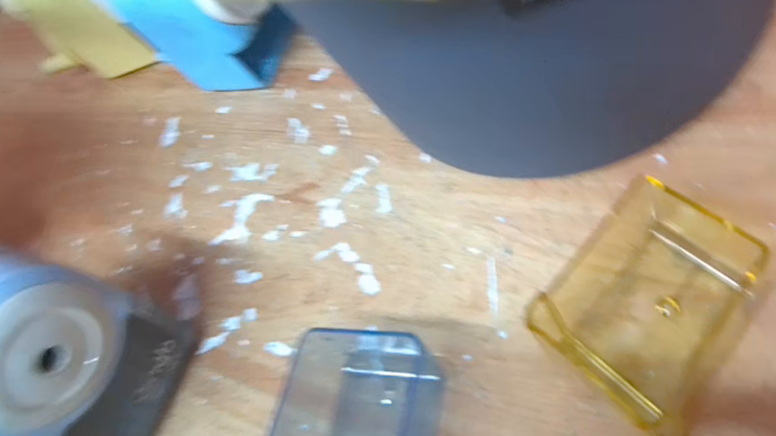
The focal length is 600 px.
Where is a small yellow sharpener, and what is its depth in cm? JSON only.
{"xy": [645, 311], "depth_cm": 20.4}
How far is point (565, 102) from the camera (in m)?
0.20
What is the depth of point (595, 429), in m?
0.19
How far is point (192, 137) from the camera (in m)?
0.35
